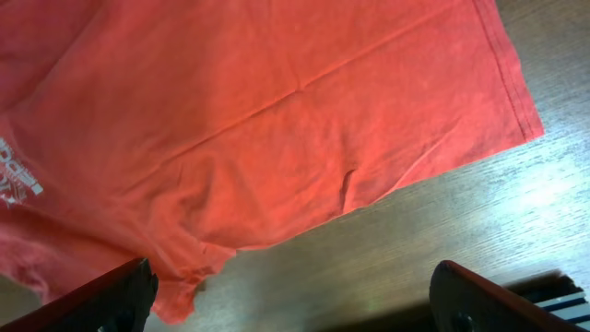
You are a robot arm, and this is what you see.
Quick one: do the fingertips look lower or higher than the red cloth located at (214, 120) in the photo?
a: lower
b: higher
a
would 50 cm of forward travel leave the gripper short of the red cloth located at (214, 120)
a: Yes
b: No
b
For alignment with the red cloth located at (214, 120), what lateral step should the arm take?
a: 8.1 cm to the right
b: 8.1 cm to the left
b
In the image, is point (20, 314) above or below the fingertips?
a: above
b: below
b
